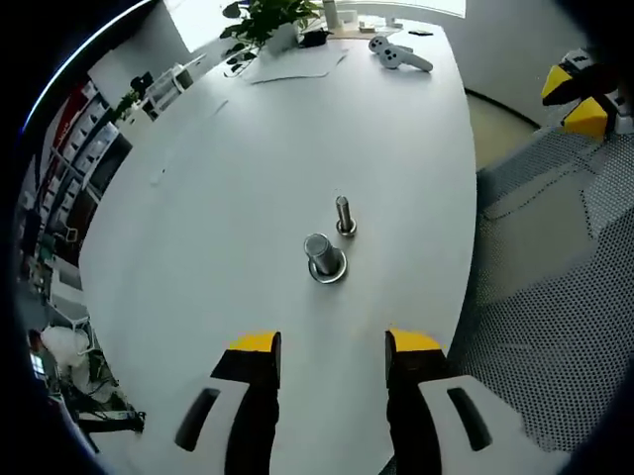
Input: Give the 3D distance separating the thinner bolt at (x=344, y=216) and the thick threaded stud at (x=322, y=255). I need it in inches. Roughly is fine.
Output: Roughly 2 in.
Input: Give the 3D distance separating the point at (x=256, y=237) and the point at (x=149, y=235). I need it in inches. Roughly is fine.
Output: Roughly 10 in.
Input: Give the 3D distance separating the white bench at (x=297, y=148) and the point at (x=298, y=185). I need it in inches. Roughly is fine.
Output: Roughly 3 in.
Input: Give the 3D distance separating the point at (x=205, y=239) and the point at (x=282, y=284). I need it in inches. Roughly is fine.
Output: Roughly 6 in.
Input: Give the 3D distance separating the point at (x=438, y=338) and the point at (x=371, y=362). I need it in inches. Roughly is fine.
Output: Roughly 3 in.
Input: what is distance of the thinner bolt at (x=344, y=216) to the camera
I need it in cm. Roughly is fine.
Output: Roughly 20 cm from the viewpoint.
